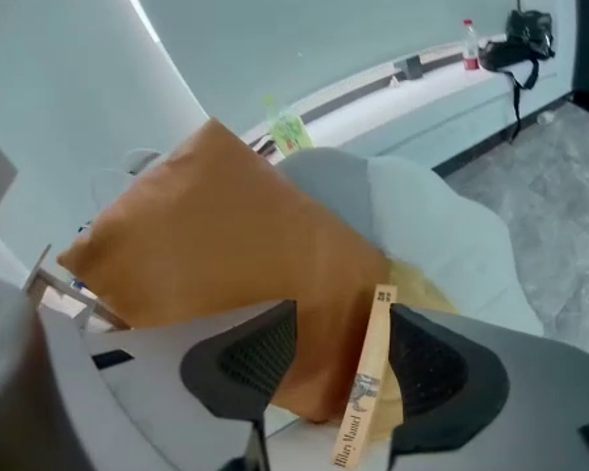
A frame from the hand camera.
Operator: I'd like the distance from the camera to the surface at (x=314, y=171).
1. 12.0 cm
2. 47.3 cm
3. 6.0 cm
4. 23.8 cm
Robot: 2.
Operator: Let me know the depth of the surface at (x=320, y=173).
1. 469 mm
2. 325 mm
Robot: 1.
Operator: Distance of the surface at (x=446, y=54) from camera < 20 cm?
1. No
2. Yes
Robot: 1.
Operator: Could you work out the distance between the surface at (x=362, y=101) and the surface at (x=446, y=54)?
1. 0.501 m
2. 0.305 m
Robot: 1.
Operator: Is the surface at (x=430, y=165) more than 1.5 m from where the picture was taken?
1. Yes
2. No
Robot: 2.
